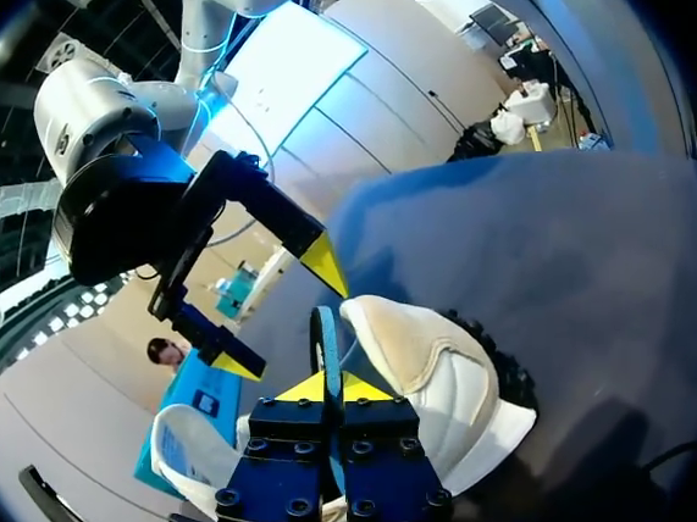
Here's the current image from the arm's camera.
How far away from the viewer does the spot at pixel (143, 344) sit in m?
1.74

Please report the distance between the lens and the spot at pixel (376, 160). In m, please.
2.07

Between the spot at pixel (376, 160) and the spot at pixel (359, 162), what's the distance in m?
0.15

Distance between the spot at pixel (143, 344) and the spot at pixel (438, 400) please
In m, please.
2.63

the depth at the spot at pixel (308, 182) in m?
2.08

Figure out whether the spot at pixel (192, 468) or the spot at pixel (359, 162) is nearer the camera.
spot at pixel (192, 468)

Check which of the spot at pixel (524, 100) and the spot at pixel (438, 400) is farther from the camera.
spot at pixel (524, 100)

